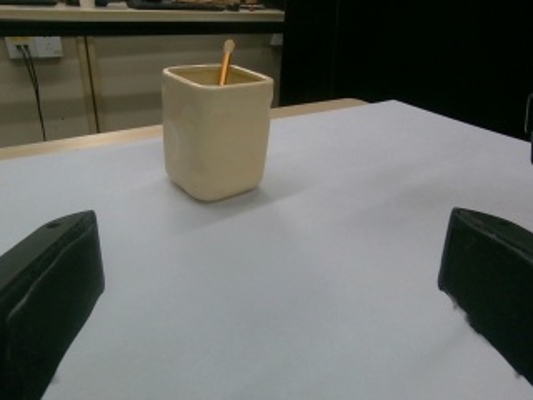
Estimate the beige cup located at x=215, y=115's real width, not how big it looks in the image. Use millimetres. About 96 mm
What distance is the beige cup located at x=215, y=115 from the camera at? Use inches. About 11.5 in
